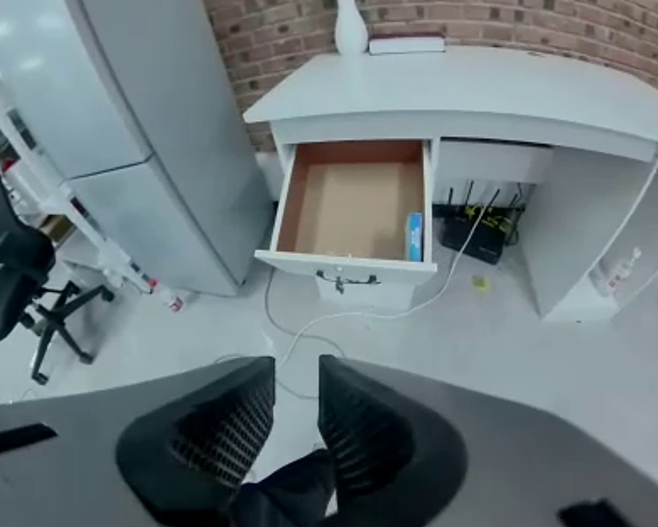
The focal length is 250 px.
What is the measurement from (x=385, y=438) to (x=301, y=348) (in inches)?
44.24

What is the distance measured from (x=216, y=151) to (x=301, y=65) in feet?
1.80

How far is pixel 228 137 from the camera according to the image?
1.02 m

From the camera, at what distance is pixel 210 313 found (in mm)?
1272

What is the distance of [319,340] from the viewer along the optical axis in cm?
115.6

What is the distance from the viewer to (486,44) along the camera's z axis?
0.79 metres

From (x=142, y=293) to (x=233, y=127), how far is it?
3.763 feet

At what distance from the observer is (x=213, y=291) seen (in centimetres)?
124.4

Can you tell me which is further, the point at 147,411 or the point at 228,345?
the point at 228,345

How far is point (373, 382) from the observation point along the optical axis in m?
0.09

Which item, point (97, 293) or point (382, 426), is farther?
point (97, 293)

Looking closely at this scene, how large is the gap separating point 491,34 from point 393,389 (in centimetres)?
137.5

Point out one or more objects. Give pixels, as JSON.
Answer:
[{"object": "drawer", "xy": [353, 208]}, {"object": "vase", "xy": [353, 21]}]

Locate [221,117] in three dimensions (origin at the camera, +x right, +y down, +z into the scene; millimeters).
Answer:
(-462, -639, 943)

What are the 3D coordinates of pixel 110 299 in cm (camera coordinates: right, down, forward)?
(-138.1, 27.7, 129.7)

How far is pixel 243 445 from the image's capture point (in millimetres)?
89

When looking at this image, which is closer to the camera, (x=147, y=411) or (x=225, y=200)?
(x=147, y=411)

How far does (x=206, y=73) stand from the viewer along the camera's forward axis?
771mm
